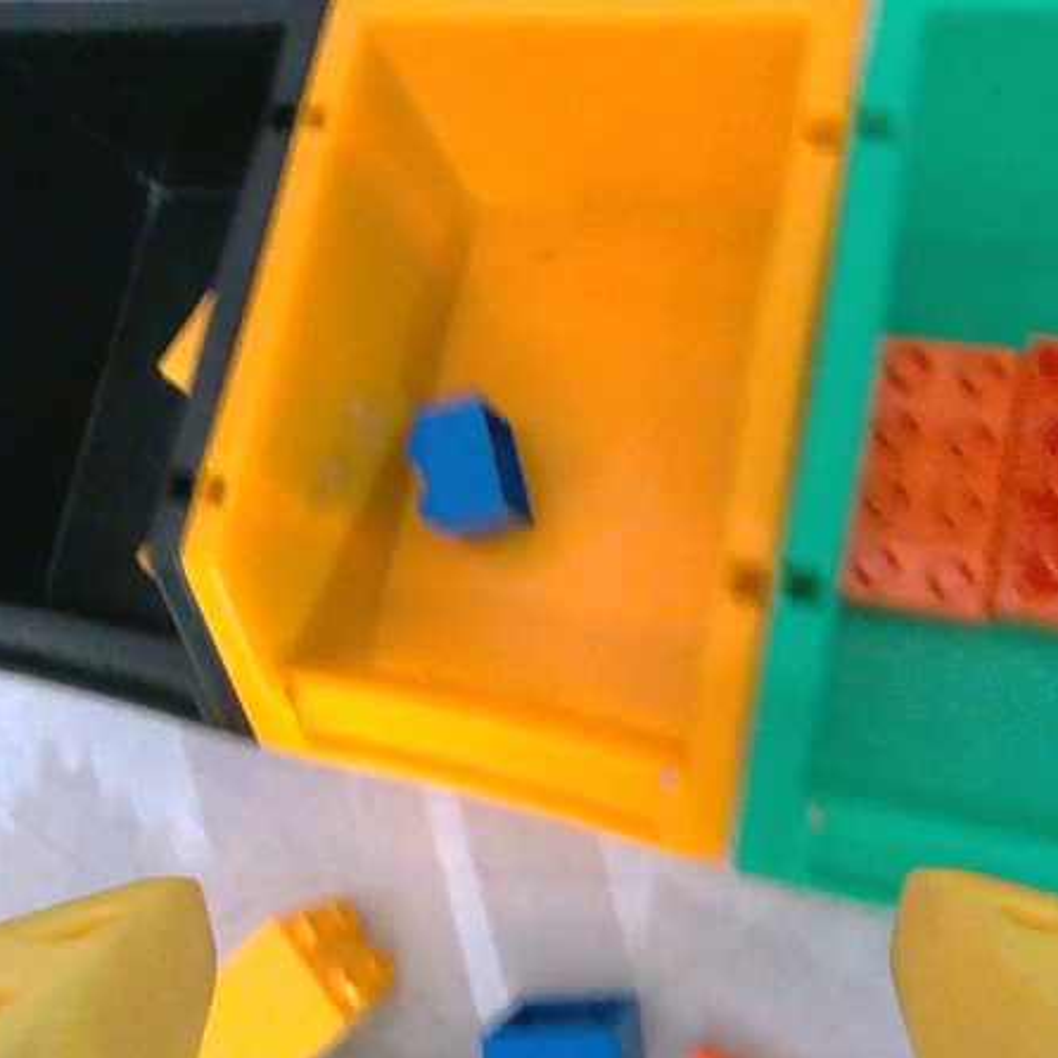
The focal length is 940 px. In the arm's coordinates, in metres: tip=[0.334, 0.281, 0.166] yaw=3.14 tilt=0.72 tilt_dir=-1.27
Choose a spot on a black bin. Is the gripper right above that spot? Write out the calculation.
Black bin: at (48, 357)
Where the gripper would land: (686, 848)
Error right in the picture ≈ -0.193 m
Error up in the picture ≈ 0.147 m
Picture right, in the arm's axes = (cos(yaw), sin(yaw)) = (cos(3.14), sin(3.14)) = (-1.000, 0.002)
Picture up, in the arm's axes = (-sin(yaw), cos(yaw)) = (-0.002, -1.000)
Move = error right · picture right + error up · picture up = -0.193 · (-1.000, 0.002) + 0.147 · (-0.002, -1.000) = (0.193, -0.147) m
Target = tip + move = (0.334, 0.281) + (0.193, -0.147) = (0.527, 0.134) m
Distance to move = √(0.193² + (-0.147)²) = 0.243 m
Lined up (within 0.02 m)? 0.243 ≥ 0.02, so no
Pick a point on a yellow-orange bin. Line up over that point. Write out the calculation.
Yellow-orange bin: at (568, 143)
Where the gripper would land: (686, 848)
Error right in the picture ≈ -0.020 m
Error up in the picture ≈ 0.175 m
Picture right, in the arm's axes = (cos(yaw), sin(yaw)) = (cos(3.14), sin(3.14)) = (-1.000, 0.002)
Picture up, in the arm's axes = (-sin(yaw), cos(yaw)) = (-0.002, -1.000)
Move = error right · picture right + error up · picture up = -0.020 · (-1.000, 0.002) + 0.175 · (-0.002, -1.000) = (0.020, -0.175) m
Target = tip + move = (0.334, 0.281) + (0.020, -0.175) = (0.354, 0.106) m
Distance to move = √(0.020² + (-0.175)²) = 0.176 m
Lined up before the move (within 0.02 m)? 0.176 ≥ 0.02, so no
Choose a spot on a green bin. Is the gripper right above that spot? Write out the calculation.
Green bin: at (1044, 190)
Where the gripper would land: (686, 848)
Error right in the picture ≈ 0.091 m
Error up in the picture ≈ 0.147 m
Picture right, in the arm's axes = (cos(yaw), sin(yaw)) = (cos(3.14), sin(3.14)) = (-1.000, 0.002)
Picture up, in the arm's axes = (-sin(yaw), cos(yaw)) = (-0.002, -1.000)
Move = error right · picture right + error up · picture up = 0.091 · (-1.000, 0.002) + 0.147 · (-0.002, -1.000) = (-0.091, -0.147) m
Target = tip + move = (0.334, 0.281) + (-0.091, -0.147) = (0.243, 0.134) m
Distance to move = √((-0.091)² + (-0.147)²) = 0.173 m
Lined up (within 0.02 m)? 0.173 ≥ 0.02, so no
